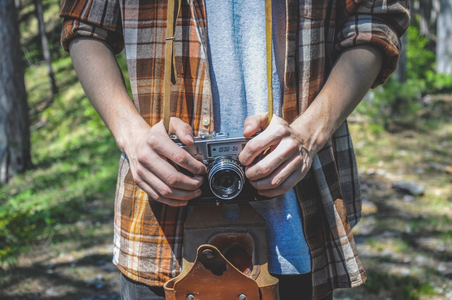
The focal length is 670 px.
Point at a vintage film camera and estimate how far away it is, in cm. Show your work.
Pixel: (221, 168)
Endpoints: (204, 135), (237, 202)
Apparent span = √((237 − 204)² + (202 − 135)²) = 75 px
Real span ≈ 9.6 cm
Distance = focal length × real span / apparent span = 670 × 9.6 / 75 = 85.8 cm
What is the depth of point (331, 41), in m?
0.957
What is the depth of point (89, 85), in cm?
93.5
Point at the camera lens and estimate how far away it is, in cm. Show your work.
Pixel: (226, 177)
Endpoints: (226, 156), (226, 199)
Apparent span = 199 − 156 = 43 px
Real span ≈ 5.4 cm
Distance = focal length × real span / apparent span = 670 × 5.4 / 43 = 84.1 cm
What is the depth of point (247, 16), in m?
0.907
